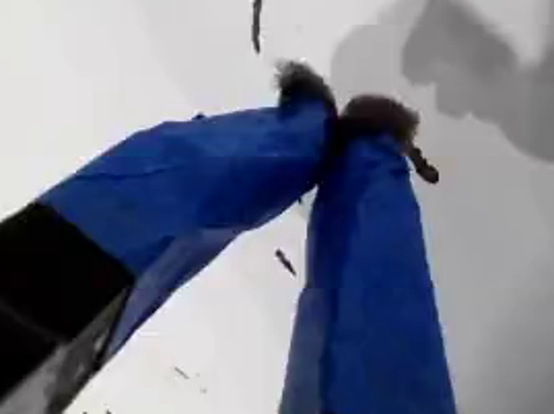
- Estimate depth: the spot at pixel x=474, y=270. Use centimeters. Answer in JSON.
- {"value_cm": 16.4}
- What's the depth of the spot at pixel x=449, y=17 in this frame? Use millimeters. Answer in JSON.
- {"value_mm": 155}
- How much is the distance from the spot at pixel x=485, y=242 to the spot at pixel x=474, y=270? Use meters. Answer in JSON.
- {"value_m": 0.006}
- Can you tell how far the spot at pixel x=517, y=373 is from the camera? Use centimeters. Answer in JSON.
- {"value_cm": 16.4}
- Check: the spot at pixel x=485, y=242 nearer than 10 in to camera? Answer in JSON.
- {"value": true}
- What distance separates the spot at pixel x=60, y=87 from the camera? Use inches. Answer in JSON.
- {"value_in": 8.6}
